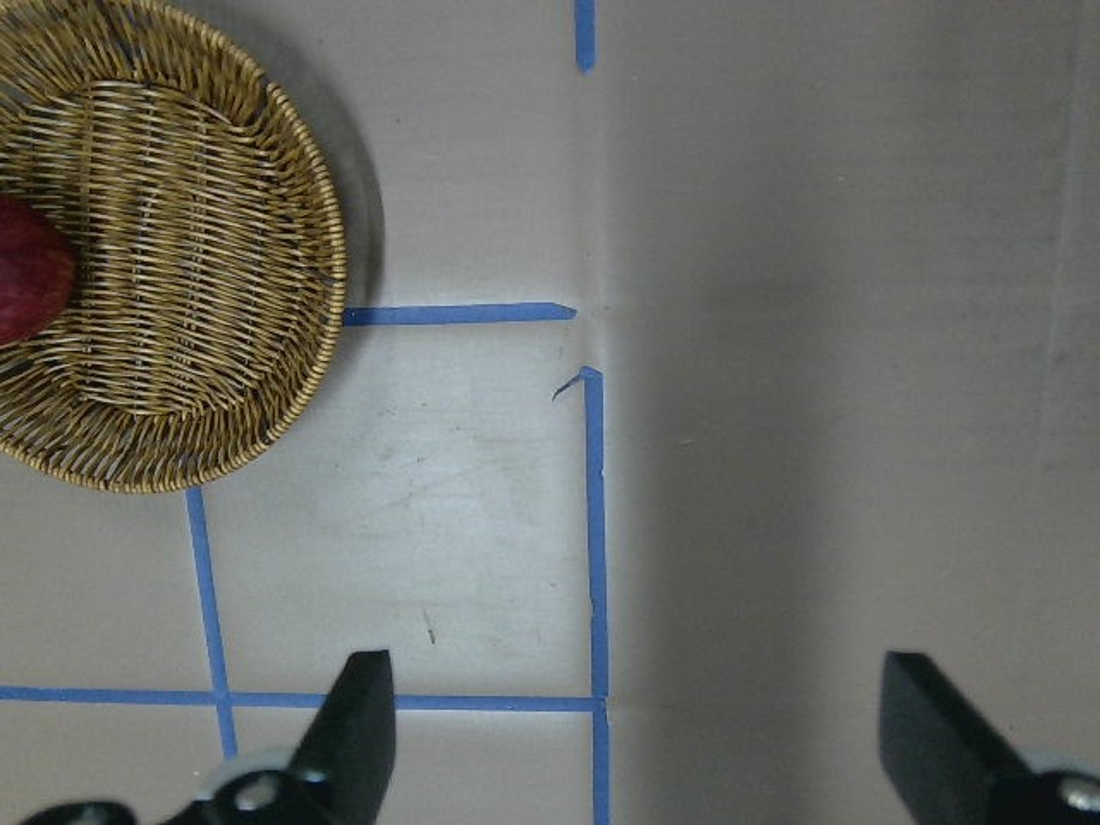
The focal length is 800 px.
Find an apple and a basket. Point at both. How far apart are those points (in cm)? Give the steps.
Apple: at (36, 253), depth ≈ 39.3 cm
Basket: at (150, 138), depth ≈ 41.8 cm
Offset in the image plane ≈ 7.8 cm
Depth offset = 41.8 - 39.3 = 2.5 cm
Straight-line distance = √(offset in the image plane² + depth offset²) = √(7.8² + 2.5²) = 8.2 cm
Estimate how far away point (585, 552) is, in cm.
45.5
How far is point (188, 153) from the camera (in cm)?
41.9
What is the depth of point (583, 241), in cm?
41.6
